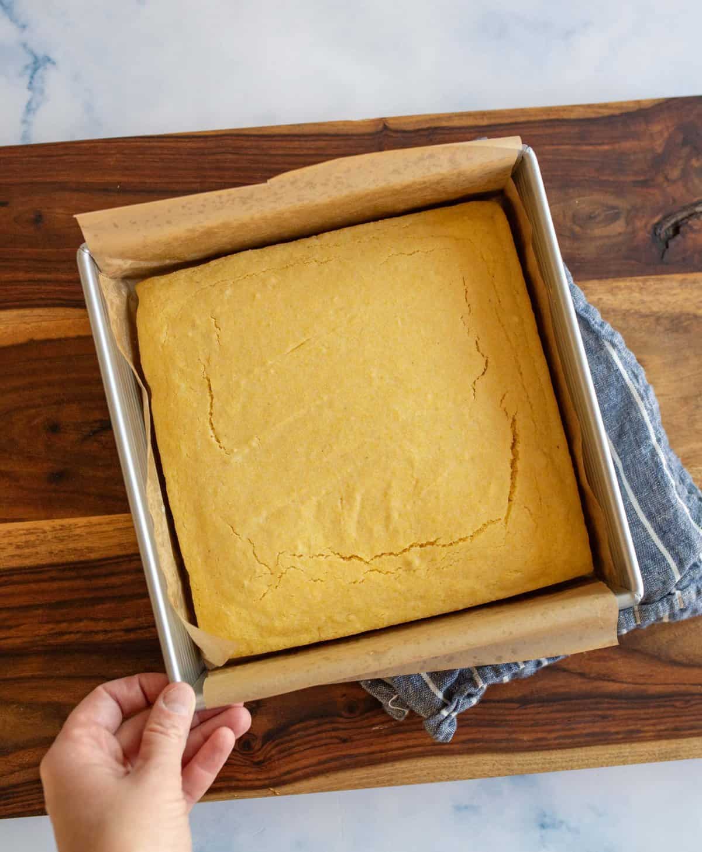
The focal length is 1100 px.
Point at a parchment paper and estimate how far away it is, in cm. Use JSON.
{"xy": [294, 219], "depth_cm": 51.9}
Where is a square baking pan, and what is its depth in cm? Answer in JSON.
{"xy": [577, 384], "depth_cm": 49.0}
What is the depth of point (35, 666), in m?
0.558
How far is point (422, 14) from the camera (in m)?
0.607
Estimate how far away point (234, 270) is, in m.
0.528
